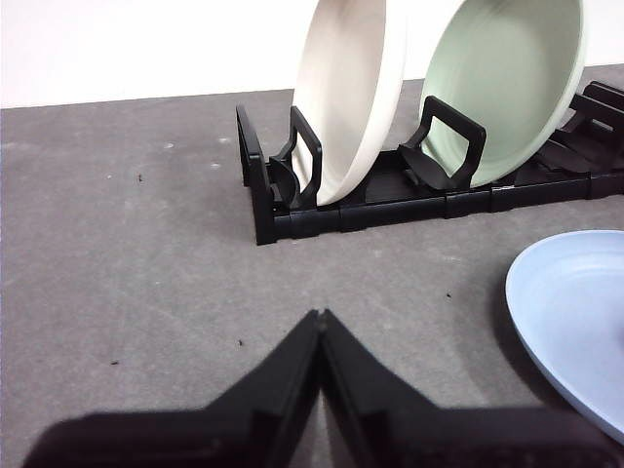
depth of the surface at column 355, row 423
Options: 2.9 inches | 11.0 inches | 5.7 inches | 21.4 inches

2.9 inches

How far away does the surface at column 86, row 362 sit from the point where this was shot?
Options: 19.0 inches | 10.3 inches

10.3 inches

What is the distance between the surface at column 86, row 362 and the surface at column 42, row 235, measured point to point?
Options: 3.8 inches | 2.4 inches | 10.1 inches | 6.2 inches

6.2 inches

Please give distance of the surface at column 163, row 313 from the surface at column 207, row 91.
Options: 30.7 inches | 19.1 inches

19.1 inches

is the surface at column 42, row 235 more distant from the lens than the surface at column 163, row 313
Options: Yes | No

Yes

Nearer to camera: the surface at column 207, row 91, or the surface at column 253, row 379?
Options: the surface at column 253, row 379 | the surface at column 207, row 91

the surface at column 253, row 379

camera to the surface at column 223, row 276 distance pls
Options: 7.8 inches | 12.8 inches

12.8 inches

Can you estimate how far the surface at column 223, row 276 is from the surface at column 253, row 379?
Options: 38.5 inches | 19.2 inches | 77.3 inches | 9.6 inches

9.6 inches

